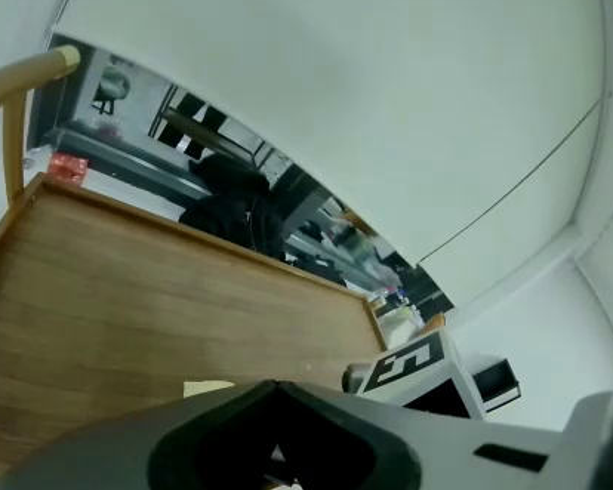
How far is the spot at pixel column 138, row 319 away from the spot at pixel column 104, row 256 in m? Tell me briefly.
They're about 0.074 meters apart.
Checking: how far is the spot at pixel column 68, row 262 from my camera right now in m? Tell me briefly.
I'd say 0.137 meters.
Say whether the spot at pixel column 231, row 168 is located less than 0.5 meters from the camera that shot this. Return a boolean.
False
